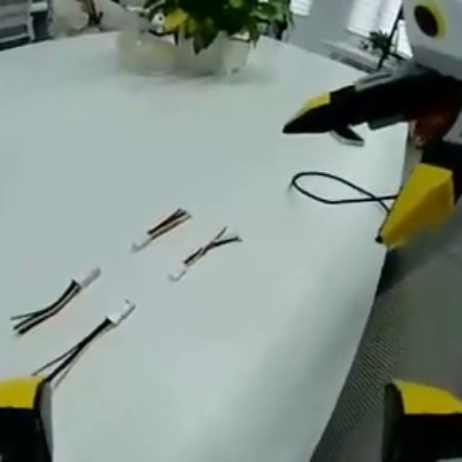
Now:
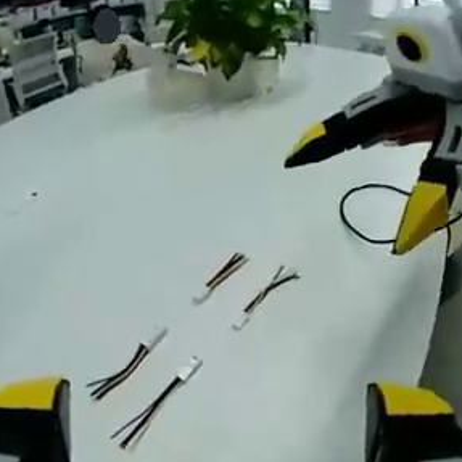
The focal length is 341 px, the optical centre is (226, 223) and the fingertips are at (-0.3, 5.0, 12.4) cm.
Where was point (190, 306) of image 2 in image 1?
[128, 252]
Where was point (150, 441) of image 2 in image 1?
[74, 383]
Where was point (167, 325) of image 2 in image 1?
[100, 266]
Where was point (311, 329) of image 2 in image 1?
[249, 291]
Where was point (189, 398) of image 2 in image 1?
[118, 341]
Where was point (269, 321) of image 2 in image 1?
[207, 277]
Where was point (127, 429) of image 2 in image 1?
[52, 366]
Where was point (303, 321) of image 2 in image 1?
[242, 282]
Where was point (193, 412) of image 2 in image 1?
[122, 357]
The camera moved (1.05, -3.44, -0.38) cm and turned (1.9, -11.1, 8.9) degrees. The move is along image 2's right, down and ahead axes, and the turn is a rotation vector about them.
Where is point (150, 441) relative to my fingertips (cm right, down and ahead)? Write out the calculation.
In image 1: (74, 383)
Lens distortion: too large to triangulate
Estimated depth ~ 21.4 cm
Right of the camera ~ -5.7 cm
Down from the camera ~ 16.4 cm
From the fingertips = (right, down, depth) - fingertips = (-5.7, 16.4, 21.4) - (-0.3, 5.0, 12.4) = (-5.4, 11.4, 9.0) cm
Is that point where the fingertips would close? no
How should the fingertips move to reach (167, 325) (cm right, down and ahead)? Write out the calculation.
In image 1: (100, 266)
Lens distortion: small
Corrected for the turn = (100, 266) rotated by (-1.9, 11.1, -8.9) degrees = (179, 288)
Disparity in y = 288 - 325 = -37 px
Pixels from centre = 288 - 223 = 65 px
Depth = (focal length * move down - pixels from centre * move ahead) / disparity = (341 * (-3.44) - 65 * (-0.38)) / (-37) = (-1173.04 - (-24.7)) / (-37) = -1148.34 / (-37) = 31.0 cm
Right of the camera ~ -5.7 cm
Down from the camera ~ 9.6 cm
From the fingertips = (right, down, depth) - fingertips = (-5.7, 9.6, 31.0) - (-0.3, 5.0, 12.4) = (-5.4, 4.6, 18.6) cm
Is that point where the fingertips would close? no
